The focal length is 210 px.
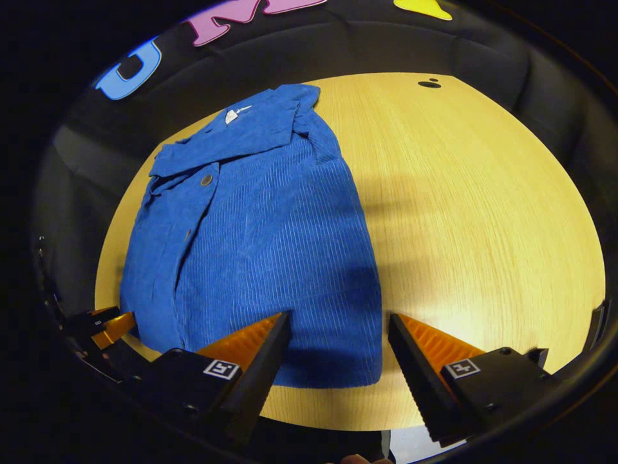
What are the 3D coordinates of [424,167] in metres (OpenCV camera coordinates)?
(0.121, -0.080, 0.184)

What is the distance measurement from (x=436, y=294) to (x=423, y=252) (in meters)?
0.039

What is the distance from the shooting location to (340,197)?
0.179 m

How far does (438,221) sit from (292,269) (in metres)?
0.133

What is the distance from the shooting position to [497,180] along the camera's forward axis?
0.148m

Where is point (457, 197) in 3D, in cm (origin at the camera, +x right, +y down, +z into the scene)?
(14.0, -3.9, 15.7)

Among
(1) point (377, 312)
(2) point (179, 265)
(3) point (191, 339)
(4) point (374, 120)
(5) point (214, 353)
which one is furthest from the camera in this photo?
(4) point (374, 120)

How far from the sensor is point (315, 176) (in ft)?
0.657

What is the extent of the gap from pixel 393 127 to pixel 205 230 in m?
0.282

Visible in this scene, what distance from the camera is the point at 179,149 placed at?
0.369m

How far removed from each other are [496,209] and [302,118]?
293mm

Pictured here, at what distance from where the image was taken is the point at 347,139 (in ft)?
0.785

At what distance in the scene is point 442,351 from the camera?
7.2 cm

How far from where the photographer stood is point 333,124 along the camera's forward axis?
269mm

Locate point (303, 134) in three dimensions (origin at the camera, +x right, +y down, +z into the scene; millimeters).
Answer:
(-10, -153, 255)

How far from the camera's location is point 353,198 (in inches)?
6.88

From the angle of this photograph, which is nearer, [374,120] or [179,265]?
[179,265]

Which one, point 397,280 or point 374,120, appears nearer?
point 397,280

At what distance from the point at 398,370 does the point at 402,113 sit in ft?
1.184

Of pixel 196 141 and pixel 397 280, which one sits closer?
pixel 397 280

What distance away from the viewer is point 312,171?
0.673 ft

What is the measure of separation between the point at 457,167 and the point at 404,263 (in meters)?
0.143

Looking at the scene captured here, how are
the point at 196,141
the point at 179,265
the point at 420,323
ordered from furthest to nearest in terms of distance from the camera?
1. the point at 196,141
2. the point at 179,265
3. the point at 420,323
